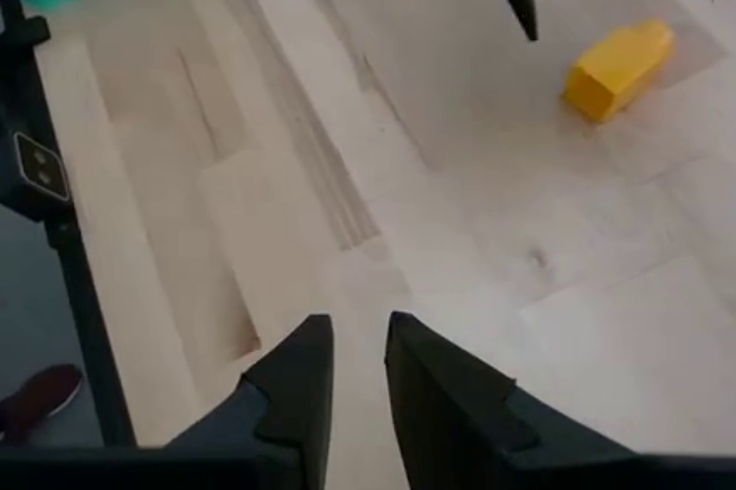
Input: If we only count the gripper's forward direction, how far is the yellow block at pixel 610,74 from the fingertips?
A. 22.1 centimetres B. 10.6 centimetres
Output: A
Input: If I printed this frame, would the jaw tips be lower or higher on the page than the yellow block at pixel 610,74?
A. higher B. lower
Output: B
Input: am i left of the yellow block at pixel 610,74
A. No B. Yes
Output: B
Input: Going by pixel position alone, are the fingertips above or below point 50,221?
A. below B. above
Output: A
